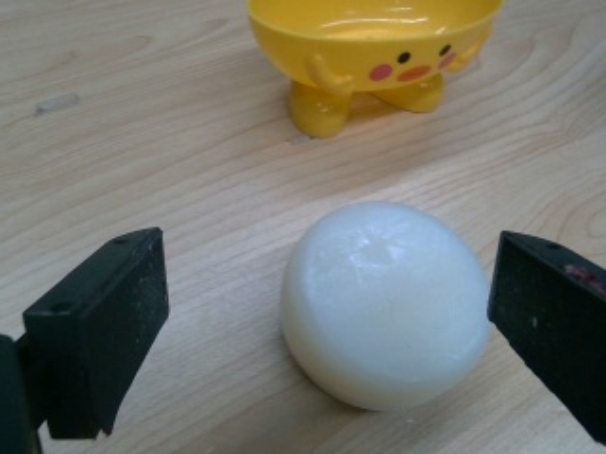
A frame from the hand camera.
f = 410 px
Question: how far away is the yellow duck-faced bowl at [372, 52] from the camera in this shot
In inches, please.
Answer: Somewhere near 6.5 in.

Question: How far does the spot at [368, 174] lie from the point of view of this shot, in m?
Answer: 0.198 m, roughly.

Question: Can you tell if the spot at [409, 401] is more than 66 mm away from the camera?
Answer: Yes.

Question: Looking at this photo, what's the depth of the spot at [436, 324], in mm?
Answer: Close to 121 mm.

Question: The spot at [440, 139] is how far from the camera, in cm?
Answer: Approximately 21.7 cm.

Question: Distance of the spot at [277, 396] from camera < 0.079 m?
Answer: No.

